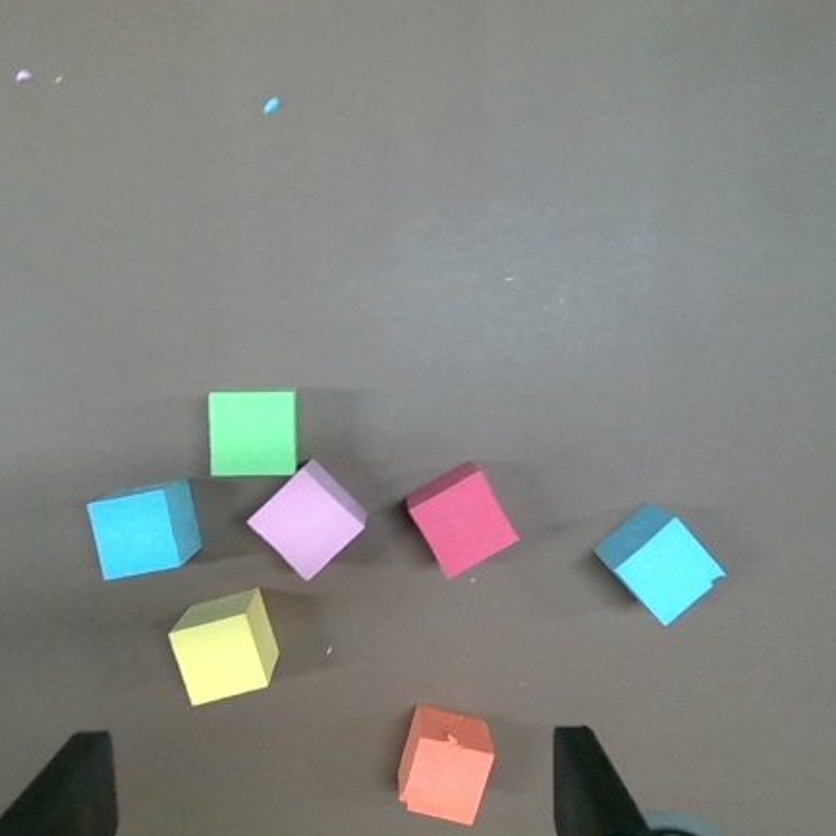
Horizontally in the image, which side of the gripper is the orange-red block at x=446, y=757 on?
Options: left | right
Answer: right
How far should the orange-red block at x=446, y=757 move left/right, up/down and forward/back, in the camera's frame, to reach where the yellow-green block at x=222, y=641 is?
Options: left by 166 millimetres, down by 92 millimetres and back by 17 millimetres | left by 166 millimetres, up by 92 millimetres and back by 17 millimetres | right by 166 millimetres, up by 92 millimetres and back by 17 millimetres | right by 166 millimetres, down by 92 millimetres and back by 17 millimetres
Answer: left by 166 millimetres, up by 92 millimetres and back by 17 millimetres
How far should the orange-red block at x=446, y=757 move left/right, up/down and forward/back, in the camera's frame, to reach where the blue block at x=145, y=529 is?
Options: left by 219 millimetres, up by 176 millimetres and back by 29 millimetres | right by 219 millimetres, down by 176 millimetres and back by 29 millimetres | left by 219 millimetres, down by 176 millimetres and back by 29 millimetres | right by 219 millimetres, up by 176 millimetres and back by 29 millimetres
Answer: left by 219 millimetres, up by 176 millimetres and back by 29 millimetres
